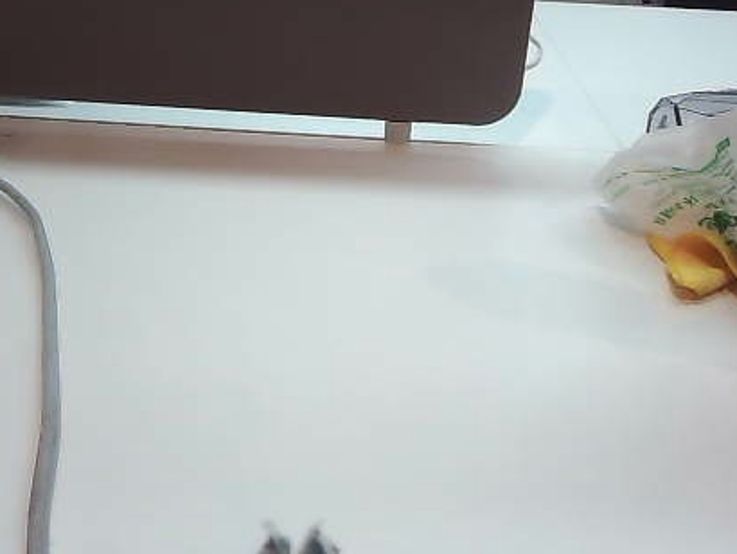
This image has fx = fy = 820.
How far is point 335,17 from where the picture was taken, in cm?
Depth: 62.7 centimeters.
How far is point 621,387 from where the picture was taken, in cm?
Depth: 40.3 centimeters.
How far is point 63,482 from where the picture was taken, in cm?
Depth: 33.4 centimeters.
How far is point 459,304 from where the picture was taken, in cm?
Depth: 46.5 centimeters.
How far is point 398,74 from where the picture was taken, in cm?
Depth: 64.9 centimeters.
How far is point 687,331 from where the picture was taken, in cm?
Depth: 45.0 centimeters.
